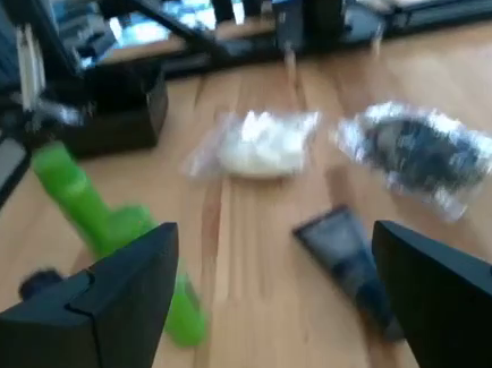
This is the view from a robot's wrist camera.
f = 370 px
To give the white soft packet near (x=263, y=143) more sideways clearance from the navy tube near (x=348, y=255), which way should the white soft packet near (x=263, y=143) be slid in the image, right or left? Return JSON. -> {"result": "left"}
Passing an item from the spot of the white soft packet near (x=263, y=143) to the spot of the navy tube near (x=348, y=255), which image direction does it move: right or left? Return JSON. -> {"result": "right"}
